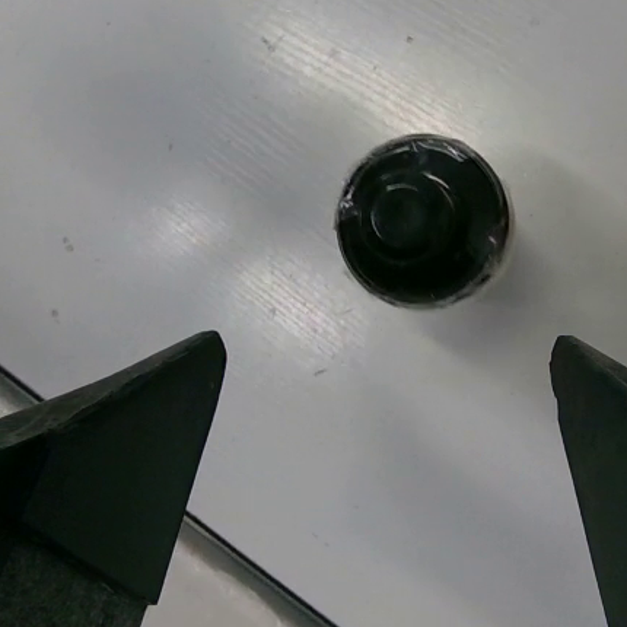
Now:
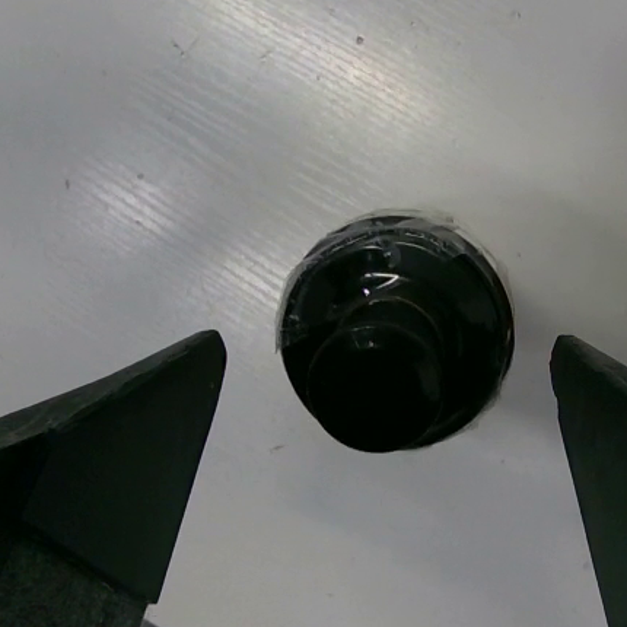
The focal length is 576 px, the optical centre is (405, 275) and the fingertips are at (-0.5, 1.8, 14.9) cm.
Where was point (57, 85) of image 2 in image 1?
[172, 70]
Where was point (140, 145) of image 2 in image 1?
[232, 118]
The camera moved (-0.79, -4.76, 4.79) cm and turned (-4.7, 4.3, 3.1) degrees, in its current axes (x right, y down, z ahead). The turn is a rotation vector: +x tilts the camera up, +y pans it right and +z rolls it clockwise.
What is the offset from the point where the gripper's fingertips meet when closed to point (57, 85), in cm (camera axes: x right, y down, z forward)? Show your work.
Same point in image 1: (172, 70)
Lens distortion: small
Without the rotation = (172, 70) rotated by (4.7, -4.3, -3.1) degrees = (98, 22)
Shift in y = 22 − 85 = -63 px
Pixels from centre = 22 − 275 = -253 px
Depth = (focal length × move down − pixels from centre × move ahead) / shift = (576 × (-4.76) − (-253) × 4.79) / (-63) = (-2741.76 − (-1211.87)) / (-63) = -1529.89 / (-63) = 24.3 cm
Right of the camera ≈ -14.9 cm
Down from the camera ≈ -8.1 cm
From the fingertips = (right, down, depth) − fingertips = (-14.9, -8.1, 24.3) − (-0.5, 1.8, 14.9) = (-14.4, -9.9, 9.4) cm
Between the fingers? no
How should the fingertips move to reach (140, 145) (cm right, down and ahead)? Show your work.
Same point in image 1: (232, 118)
Lens distortion: small
Without the rotation = (232, 118) rotated by (4.7, -4.3, -3.1) degrees = (168, 72)
Shift in y = 72 − 145 = -73 px
Pixels from centre = 72 − 275 = -203 px
Depth = (focal length × move down − pixels from centre × move ahead) / shift = (576 × (-4.76) − (-203) × 4.79) / (-73) = (-2741.76 − (-972.37)) / (-73) = -1769.39 / (-73) = 24.2 cm
Right of the camera = (x − centre x) × depth / focal length = (140 − 405) × 24.2 / 576 = -11.1 cm
Down from the camera = (y − centre y) × depth / focal length = (145 − 275) × 24.2 / 576 = -5.5 cm
From the fingertips = (right, down, depth) − fingertips = (-11.1, -5.5, 24.2) − (-0.5, 1.8, 14.9) = (-10.6, -7.3, 9.3) cm
Between the fingers? no
